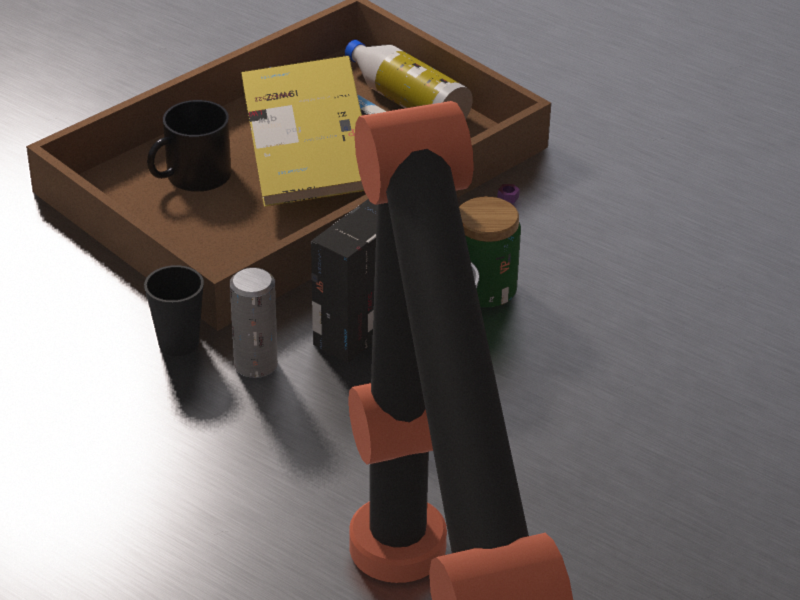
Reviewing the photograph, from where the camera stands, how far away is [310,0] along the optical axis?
3.009 metres

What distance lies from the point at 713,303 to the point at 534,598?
3.561ft

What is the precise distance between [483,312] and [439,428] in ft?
2.946

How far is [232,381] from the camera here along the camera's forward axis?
2.304 m

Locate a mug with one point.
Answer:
[194,146]

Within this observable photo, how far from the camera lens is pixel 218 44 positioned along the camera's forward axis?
9.523ft

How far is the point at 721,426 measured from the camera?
7.392 ft

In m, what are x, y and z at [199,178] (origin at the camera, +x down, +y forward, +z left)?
(-0.165, 2.587, 0.272)

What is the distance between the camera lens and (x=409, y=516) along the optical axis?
2.020m

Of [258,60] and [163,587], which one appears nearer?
[163,587]

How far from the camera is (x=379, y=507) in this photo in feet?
6.626

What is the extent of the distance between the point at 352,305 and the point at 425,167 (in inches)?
24.45

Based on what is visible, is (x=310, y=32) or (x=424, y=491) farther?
(x=310, y=32)

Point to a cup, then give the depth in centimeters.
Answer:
[175,308], 227.9 centimeters

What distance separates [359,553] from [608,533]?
28.3 centimetres

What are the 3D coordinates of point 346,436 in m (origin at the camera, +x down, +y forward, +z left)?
(0.160, 2.231, 0.063)

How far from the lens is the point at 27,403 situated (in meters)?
2.268

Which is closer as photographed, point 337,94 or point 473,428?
point 473,428

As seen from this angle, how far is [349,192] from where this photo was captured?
253.3 centimetres
